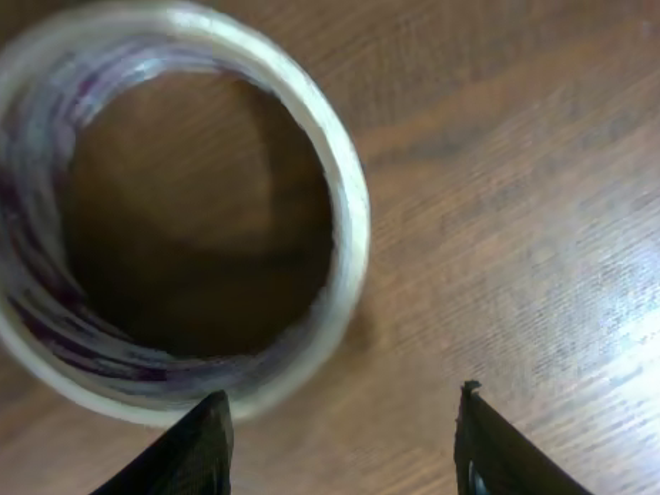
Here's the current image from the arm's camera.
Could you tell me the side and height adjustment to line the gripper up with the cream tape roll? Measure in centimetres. left: 7.4 centimetres, up: 0.8 centimetres
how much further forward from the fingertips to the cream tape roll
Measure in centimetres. approximately 2.0 centimetres
